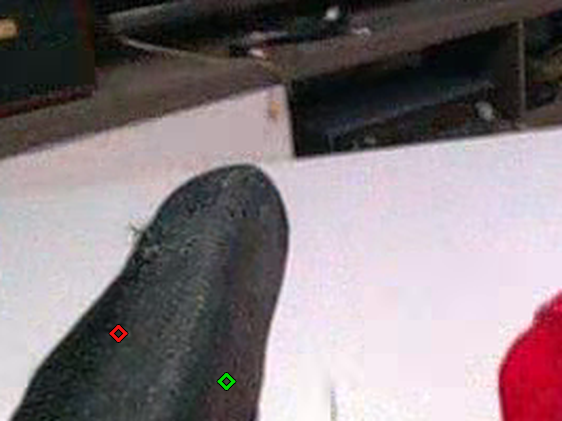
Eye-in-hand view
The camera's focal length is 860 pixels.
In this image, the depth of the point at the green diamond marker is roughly 72 mm.
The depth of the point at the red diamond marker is 71 mm.
